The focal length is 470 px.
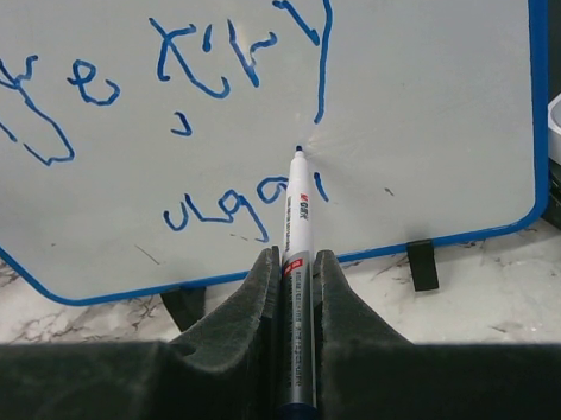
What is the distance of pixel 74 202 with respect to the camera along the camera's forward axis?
0.810 ft

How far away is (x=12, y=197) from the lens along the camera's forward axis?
251mm

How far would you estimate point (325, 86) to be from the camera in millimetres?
182

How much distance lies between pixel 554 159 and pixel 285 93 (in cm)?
12.5

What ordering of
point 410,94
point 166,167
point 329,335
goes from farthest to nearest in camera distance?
point 166,167 → point 410,94 → point 329,335

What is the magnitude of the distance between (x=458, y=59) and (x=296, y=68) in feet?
0.200

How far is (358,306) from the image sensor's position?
3.89 inches

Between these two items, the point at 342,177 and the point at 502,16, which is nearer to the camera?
the point at 502,16

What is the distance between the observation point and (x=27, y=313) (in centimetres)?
34.9

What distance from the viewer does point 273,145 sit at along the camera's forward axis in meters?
0.205

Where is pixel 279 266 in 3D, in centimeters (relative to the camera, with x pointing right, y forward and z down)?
(0.0, 13.4, 1.6)

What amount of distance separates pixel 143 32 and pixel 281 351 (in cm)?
13.5

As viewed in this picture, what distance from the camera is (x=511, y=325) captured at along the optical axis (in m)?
0.225

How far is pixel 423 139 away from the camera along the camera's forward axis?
0.192 meters

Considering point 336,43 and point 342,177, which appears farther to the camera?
point 342,177

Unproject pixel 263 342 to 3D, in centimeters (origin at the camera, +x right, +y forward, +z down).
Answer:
(-0.3, 8.4, 2.4)

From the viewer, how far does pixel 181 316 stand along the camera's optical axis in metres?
0.280

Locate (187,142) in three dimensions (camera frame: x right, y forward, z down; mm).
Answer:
(-41, 211, -30)

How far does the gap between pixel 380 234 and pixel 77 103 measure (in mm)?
151

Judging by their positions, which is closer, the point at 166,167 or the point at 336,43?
the point at 336,43

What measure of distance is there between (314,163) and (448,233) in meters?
0.078

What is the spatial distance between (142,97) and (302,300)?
124mm

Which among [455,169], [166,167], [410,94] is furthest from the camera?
[166,167]
